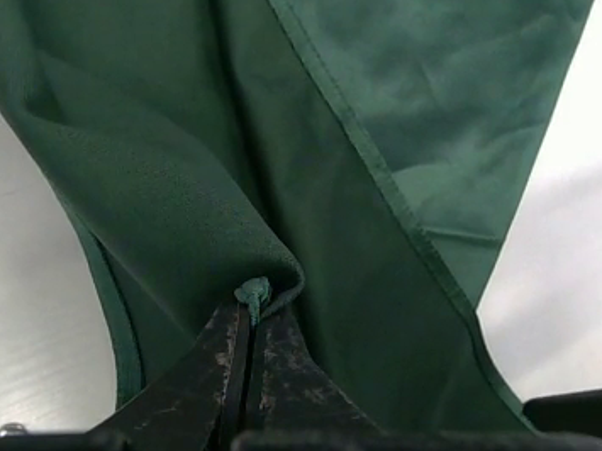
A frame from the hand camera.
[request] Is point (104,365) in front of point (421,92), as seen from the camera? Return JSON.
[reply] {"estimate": true}
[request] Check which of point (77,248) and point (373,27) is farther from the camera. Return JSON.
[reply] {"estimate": "point (373,27)"}
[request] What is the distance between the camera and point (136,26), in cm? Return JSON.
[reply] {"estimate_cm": 24.4}
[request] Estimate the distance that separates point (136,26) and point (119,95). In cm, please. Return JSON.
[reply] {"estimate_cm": 2.7}
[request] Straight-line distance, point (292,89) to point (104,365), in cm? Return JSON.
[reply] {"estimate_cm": 13.1}
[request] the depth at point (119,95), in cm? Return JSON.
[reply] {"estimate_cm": 23.9}
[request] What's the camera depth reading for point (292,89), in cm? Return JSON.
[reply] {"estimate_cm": 26.8}
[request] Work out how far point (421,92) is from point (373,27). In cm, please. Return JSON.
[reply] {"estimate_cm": 3.6}
